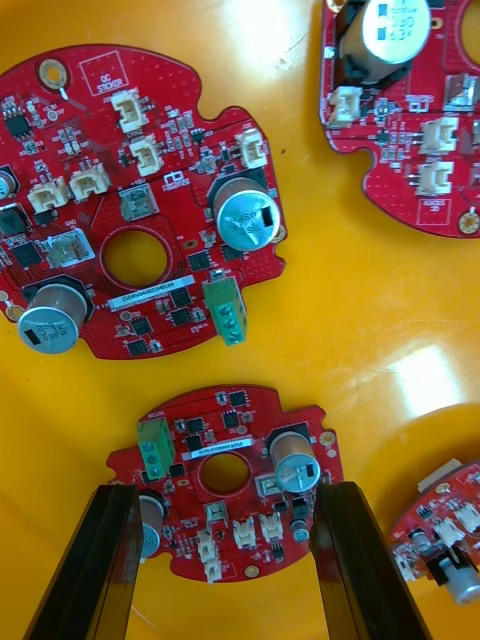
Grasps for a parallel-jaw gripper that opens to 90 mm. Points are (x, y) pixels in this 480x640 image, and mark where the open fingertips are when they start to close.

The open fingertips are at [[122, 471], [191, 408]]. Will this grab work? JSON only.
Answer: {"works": true}

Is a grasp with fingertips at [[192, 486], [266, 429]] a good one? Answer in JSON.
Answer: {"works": false, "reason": "misses"}

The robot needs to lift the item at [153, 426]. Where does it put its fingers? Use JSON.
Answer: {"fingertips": [[119, 456], [197, 424]]}

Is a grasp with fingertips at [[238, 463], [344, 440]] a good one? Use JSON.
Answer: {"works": true}

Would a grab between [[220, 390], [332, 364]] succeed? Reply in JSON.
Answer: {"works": false, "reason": "misses"}

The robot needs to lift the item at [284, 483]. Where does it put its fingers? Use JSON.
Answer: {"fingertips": [[243, 468], [338, 436]]}

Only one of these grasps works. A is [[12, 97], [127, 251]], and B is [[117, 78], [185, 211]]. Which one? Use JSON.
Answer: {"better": "A", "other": "misses"}

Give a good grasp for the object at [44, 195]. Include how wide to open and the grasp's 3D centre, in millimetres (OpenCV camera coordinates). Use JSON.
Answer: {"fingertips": [[45, 130], [96, 235]], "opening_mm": 29, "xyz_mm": [-42, -33, 103]}

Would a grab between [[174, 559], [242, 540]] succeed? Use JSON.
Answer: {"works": false, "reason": "blocked"}

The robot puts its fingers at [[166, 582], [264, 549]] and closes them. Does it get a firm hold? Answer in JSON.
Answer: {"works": true}

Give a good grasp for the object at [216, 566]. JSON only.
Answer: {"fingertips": [[209, 498], [210, 601]]}

